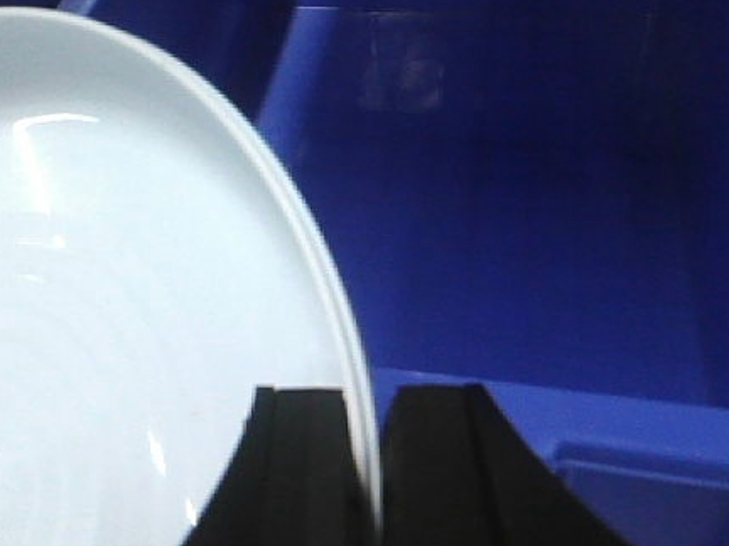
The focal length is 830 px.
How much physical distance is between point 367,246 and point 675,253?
0.579ft

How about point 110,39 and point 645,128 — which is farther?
point 645,128

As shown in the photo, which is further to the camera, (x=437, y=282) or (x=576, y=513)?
(x=437, y=282)

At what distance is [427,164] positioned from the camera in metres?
0.540

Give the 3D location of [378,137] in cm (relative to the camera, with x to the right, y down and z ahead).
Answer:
(1.0, -9.2, 56.0)

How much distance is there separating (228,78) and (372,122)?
104 mm

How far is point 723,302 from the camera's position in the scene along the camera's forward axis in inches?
16.41

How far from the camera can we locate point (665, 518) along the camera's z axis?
0.284 m

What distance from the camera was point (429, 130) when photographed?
0.562 meters

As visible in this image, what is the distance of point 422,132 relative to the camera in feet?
1.842

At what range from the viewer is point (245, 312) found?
0.446ft

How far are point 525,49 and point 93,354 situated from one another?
52.3cm

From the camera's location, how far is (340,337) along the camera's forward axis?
10.9 cm

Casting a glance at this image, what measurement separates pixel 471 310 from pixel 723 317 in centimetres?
12.6

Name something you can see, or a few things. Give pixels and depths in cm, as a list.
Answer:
- deep blue plastic bin [569, 231]: 49.3 cm

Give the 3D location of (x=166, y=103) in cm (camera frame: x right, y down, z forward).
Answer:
(-3.2, -2.7, 13.3)

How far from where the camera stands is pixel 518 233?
495 millimetres

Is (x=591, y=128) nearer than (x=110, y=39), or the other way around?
(x=110, y=39)
